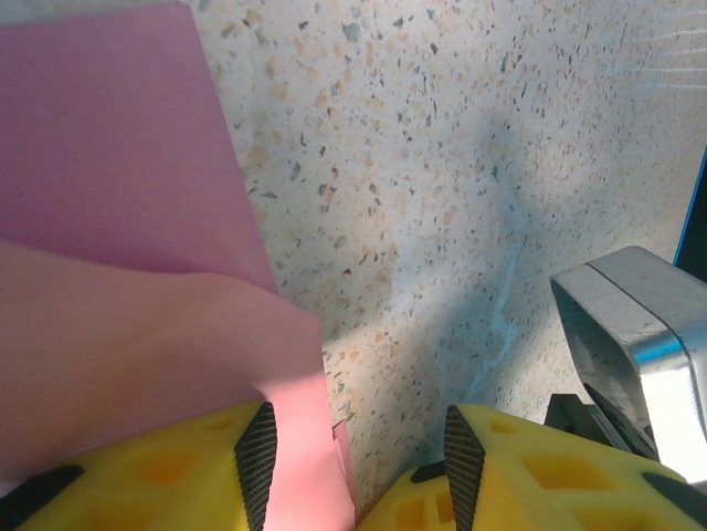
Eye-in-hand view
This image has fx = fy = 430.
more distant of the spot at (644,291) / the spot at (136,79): the spot at (644,291)
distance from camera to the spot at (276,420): 9.8 cm
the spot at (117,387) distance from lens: 7.1 cm
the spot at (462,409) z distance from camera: 8.3 cm
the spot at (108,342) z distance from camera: 6.8 cm
